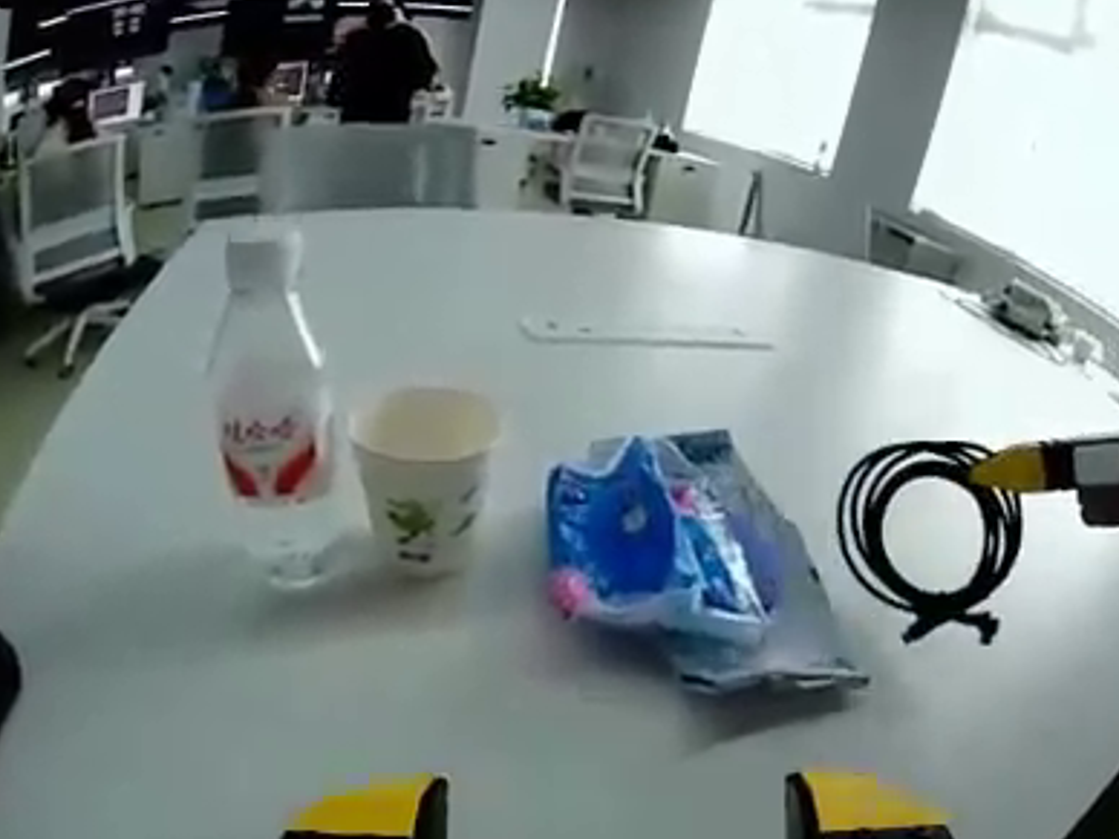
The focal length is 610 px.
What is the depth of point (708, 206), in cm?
344.3
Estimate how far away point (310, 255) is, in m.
0.685
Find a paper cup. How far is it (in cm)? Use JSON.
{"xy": [405, 439], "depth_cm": 29.9}
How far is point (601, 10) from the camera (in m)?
4.774
